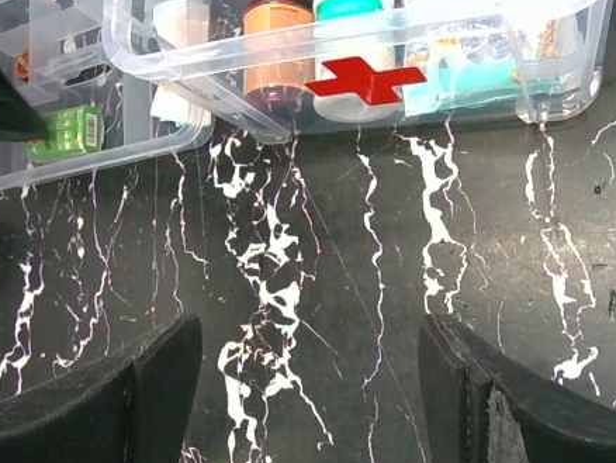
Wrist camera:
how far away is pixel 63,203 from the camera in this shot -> 0.427 metres, roughly.
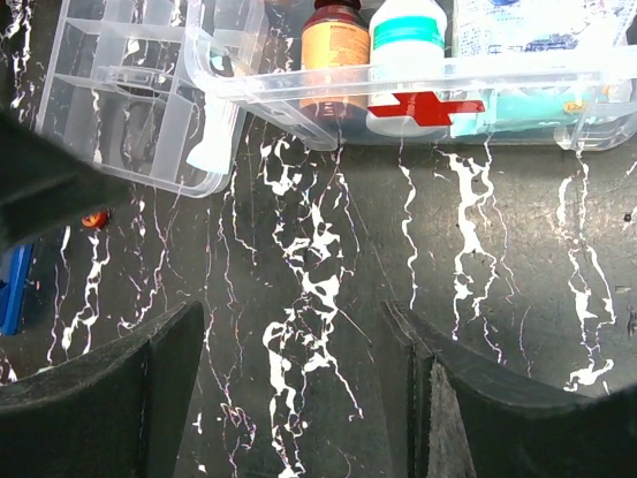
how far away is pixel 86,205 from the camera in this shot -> 0.239 metres, roughly.
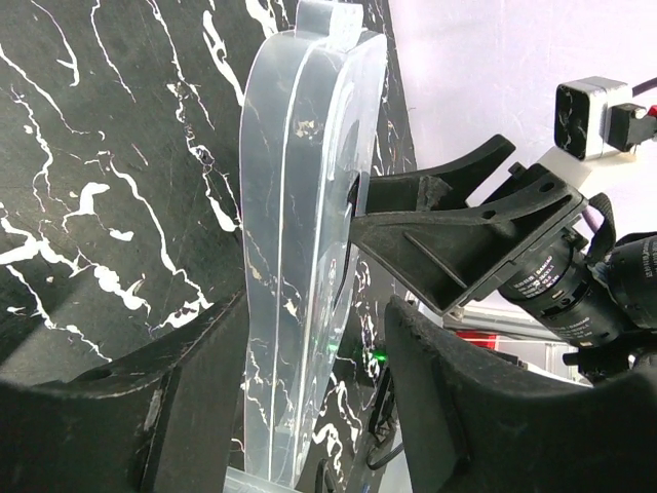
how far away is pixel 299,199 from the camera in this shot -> 0.156 metres, roughly.
